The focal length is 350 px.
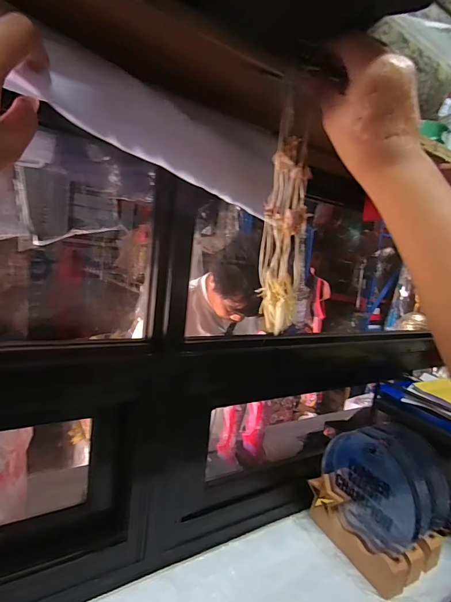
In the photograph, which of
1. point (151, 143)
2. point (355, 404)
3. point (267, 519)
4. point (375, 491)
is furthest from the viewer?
point (355, 404)

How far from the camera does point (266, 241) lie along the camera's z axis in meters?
0.359

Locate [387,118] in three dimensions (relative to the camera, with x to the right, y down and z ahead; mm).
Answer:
(121, -136, 264)

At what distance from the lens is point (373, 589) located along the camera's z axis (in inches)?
20.52

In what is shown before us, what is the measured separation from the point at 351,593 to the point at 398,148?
591 millimetres

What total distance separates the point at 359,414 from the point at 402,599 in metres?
0.530

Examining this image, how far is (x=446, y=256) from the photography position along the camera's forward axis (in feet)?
0.783

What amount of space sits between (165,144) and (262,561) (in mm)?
597

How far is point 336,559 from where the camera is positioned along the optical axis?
564 mm

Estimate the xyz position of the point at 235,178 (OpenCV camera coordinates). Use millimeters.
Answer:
(11, -137, 392)

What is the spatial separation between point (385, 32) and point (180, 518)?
0.627 m

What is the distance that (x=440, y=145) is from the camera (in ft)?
1.604

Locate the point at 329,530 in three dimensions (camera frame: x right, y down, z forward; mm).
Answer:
(180, 399, 611)

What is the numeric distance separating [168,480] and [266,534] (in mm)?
238

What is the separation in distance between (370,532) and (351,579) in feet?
0.235

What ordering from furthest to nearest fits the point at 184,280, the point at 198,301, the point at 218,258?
the point at 198,301 > the point at 218,258 > the point at 184,280

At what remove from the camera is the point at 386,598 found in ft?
1.699

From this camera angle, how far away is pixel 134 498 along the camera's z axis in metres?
0.465

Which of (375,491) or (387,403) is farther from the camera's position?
(387,403)

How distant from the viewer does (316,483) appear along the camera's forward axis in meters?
0.645

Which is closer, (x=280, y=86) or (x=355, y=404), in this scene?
(x=280, y=86)

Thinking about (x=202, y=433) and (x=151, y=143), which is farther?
(x=202, y=433)

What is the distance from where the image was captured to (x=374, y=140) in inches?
10.57
